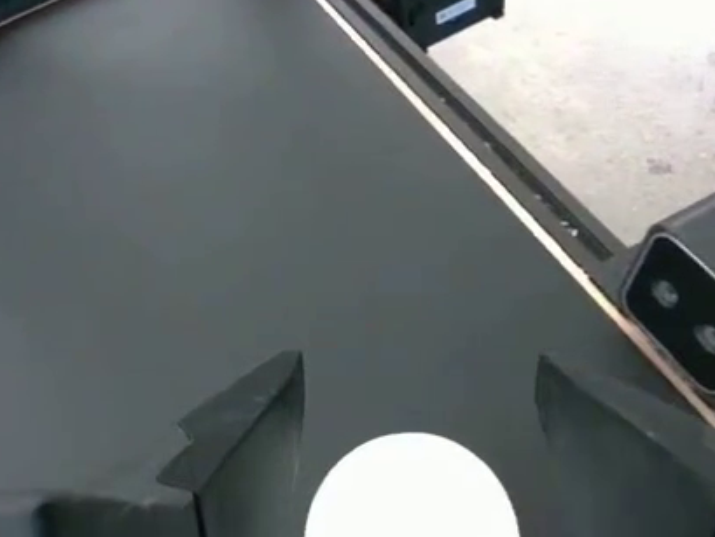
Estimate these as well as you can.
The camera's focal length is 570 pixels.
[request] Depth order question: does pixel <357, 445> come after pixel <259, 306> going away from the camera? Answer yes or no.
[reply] No.
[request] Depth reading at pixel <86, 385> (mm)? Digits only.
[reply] 227
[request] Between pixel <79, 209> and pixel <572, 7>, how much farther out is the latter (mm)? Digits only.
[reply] 1183
